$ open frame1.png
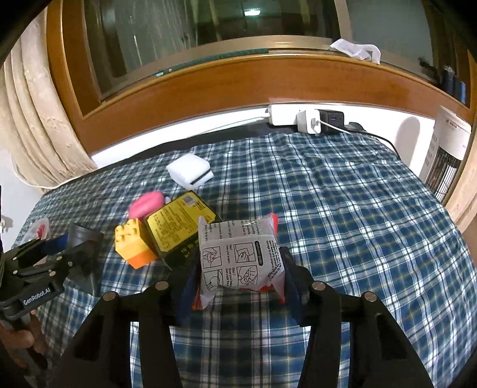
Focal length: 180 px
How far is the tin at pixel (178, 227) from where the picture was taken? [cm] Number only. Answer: 16.1
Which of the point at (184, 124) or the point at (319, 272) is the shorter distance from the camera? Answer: point at (319, 272)
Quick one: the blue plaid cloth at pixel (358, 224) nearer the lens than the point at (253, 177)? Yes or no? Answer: Yes.
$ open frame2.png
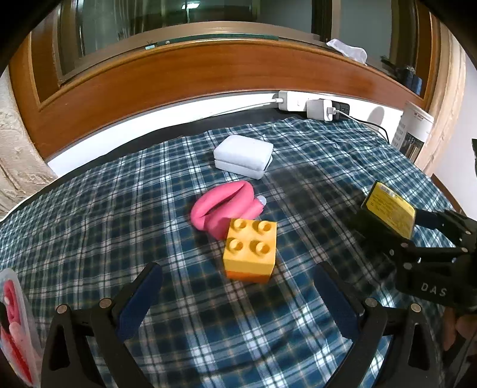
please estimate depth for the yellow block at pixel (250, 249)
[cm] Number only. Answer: 10.9
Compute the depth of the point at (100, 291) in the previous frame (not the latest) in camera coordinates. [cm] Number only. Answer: 14.8
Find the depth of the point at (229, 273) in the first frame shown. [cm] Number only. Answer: 9.4
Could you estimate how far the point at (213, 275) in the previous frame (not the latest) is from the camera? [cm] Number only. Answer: 9.4
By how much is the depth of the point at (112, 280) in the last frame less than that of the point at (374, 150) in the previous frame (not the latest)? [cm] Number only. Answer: 12.9
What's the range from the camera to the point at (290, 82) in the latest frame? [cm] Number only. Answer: 31.0
